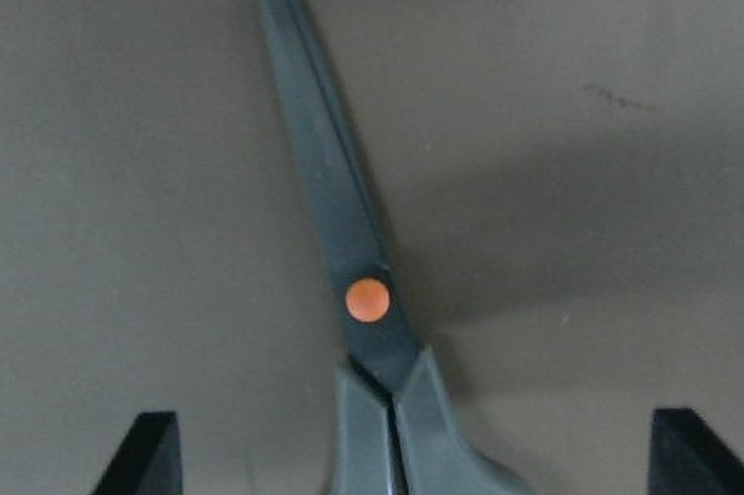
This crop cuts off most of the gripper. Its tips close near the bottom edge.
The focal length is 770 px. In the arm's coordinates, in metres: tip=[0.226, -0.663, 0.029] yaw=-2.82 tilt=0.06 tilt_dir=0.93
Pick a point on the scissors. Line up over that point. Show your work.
Scissors: at (409, 475)
Where the gripper would land: (406, 438)
Error right in the picture ≈ 0.001 m
Error up in the picture ≈ -0.010 m
Picture right, in the arm's axes = (cos(yaw), sin(yaw)) = (cos(-2.82), sin(-2.82)) = (-0.949, -0.316)
Picture up, in the arm's axes = (-sin(yaw), cos(yaw)) = (0.316, -0.949)
Move = error right × picture right + error up × picture up = 0.001 × (-0.949, -0.316) + (-0.010) × (0.316, -0.949) = (-0.004, 0.009) m
Target = tip + move = (0.226, -0.663) + (-0.004, 0.009) = (0.222, -0.654) m
Length of the move = √((-0.004)² + 0.009²) = 0.010 m
Lined up to begin with (within 0.02 m)? 0.010 < 0.02, so yes
